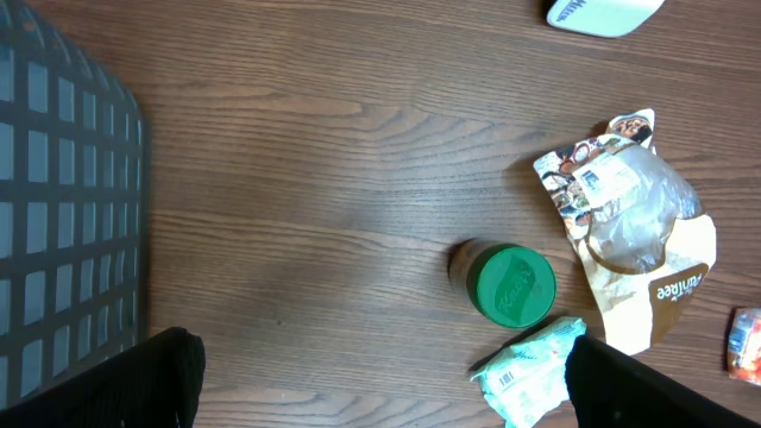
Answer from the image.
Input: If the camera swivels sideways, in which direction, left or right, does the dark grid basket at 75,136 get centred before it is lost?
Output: left
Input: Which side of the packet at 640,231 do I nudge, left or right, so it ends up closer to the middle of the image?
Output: right
